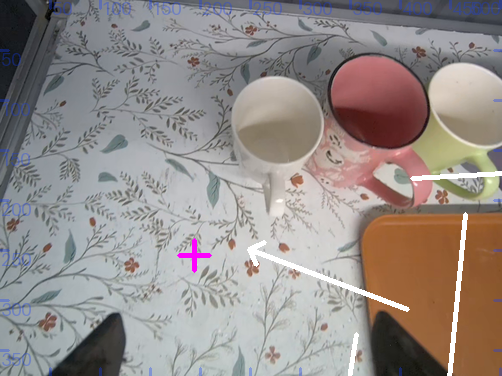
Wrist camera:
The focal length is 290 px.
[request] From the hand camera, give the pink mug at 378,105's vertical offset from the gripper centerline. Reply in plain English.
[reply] The TCP, moving up or down in the tool frame to center on the pink mug at 378,105, needs to go 0.2 cm up.
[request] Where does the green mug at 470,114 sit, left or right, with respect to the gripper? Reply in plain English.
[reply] The green mug at 470,114 lies to the gripper's right.
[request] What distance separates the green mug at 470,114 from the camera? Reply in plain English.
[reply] The green mug at 470,114 is at a depth of 30.6 cm.
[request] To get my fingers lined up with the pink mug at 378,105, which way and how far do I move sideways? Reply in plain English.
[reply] The left/right gap between the gripper fingers and the pink mug at 378,105 measures 13.9 cm right.
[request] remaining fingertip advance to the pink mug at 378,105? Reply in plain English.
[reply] The remaining forward travel before the fingers are even with the pink mug at 378,105 is 23.1 cm.
